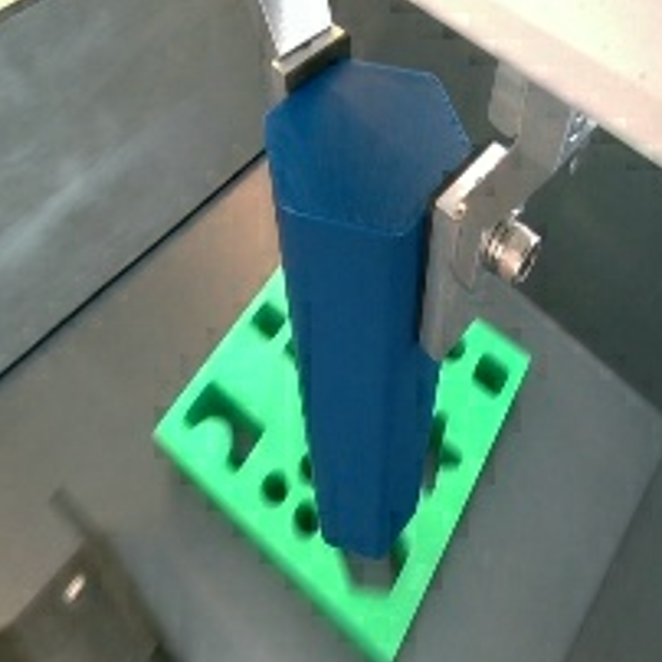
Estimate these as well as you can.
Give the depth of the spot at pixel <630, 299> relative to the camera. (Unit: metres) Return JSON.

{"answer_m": 0.454}

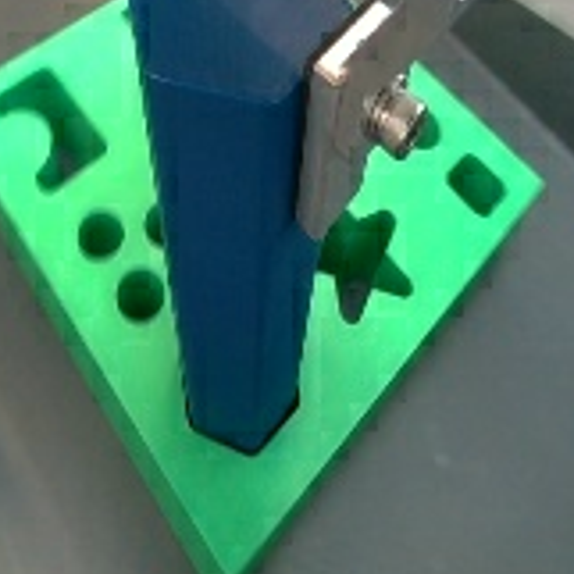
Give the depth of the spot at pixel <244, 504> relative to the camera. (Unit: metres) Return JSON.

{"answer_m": 0.219}

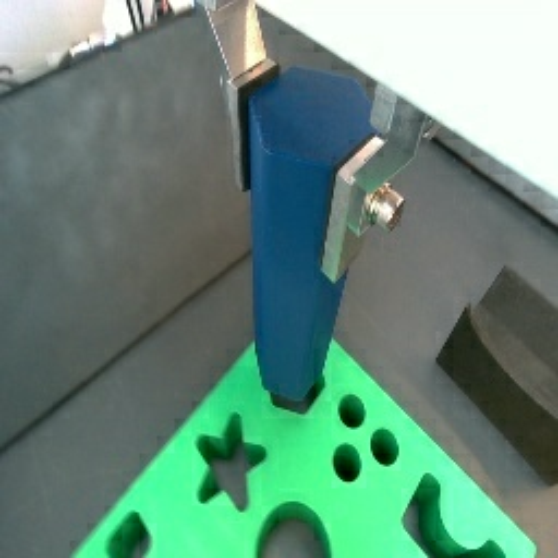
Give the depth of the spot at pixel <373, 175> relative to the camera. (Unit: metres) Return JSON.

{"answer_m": 0.110}

